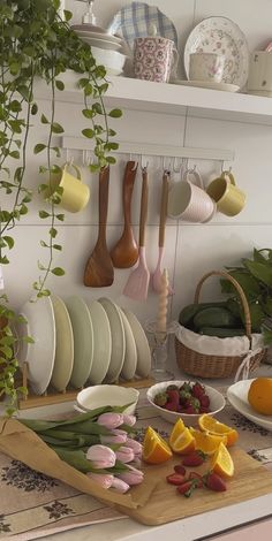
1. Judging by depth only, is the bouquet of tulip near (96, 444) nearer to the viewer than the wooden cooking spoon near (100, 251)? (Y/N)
Y
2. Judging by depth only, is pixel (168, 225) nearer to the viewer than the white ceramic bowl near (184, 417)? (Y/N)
N
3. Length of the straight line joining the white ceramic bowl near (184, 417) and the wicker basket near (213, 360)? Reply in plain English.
Roughly 0.25 m.
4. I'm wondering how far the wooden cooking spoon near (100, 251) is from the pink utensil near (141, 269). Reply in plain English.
Looks like 0.13 m.
